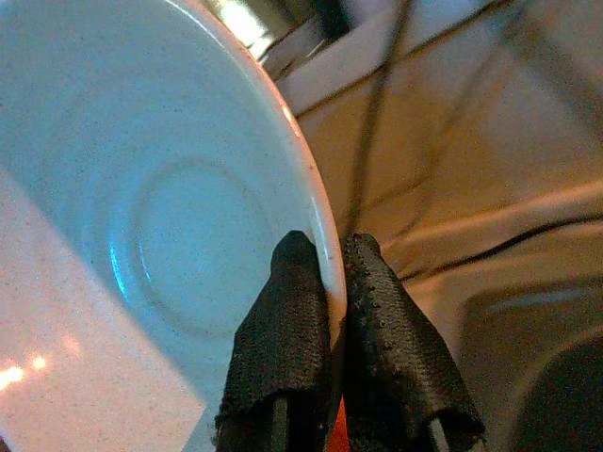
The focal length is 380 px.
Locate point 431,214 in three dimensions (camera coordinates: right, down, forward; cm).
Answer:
(12.8, -0.8, 35.8)

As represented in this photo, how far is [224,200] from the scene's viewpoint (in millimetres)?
120

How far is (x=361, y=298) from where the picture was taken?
0.07 metres

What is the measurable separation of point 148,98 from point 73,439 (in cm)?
12.7

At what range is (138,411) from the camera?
143mm

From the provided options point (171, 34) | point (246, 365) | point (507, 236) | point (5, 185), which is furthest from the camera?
point (507, 236)

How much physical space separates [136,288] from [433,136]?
10.16 inches

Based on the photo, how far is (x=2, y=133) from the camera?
5.24 inches

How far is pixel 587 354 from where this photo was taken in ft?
0.79

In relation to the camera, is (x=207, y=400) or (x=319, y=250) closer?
(x=319, y=250)

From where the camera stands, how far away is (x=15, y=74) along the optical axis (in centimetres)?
12.3

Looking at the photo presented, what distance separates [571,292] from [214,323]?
0.27m

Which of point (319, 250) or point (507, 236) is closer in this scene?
point (319, 250)

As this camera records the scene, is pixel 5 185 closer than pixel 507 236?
Yes

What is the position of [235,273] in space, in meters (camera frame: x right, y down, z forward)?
(-0.021, 0.017, 0.125)

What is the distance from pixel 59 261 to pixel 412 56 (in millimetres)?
266

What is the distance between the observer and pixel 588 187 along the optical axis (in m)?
0.30

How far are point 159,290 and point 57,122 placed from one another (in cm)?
7.1

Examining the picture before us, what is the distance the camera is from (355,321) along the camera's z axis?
6.8 centimetres

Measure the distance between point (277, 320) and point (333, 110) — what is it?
29.3 centimetres

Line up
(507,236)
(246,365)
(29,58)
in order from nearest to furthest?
(246,365) < (29,58) < (507,236)

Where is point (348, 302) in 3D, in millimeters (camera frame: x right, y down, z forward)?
(10, 15, 72)

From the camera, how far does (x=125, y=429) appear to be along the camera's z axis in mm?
140
